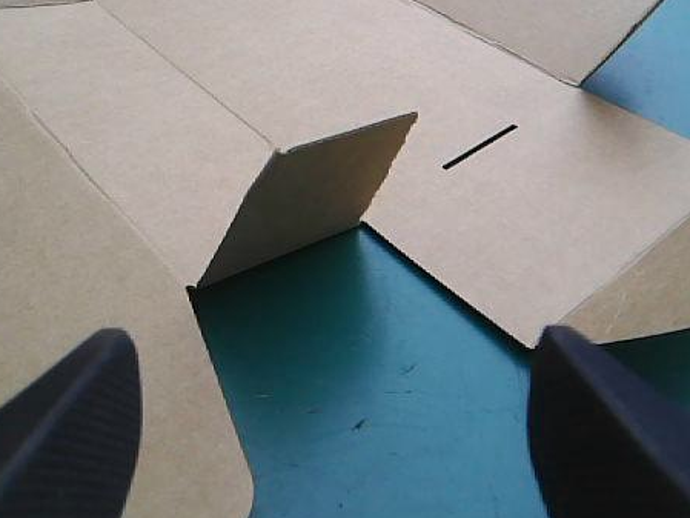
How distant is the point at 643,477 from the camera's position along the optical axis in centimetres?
8.7

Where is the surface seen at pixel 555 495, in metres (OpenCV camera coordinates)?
(0.030, 0.034, 0.115)

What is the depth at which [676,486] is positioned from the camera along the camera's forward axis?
0.263 ft

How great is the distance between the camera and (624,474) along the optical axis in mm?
92

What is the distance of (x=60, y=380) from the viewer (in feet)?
0.330

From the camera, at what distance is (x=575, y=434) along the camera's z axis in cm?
10.6

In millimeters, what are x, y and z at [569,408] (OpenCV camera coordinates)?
(30, 20, 107)

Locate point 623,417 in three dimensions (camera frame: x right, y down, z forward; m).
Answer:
(0.033, 0.018, 0.093)

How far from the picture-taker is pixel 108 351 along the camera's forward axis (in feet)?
0.358

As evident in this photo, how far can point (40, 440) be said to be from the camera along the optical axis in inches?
3.45

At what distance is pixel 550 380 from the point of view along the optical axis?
113mm

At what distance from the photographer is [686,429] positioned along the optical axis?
3.60 inches
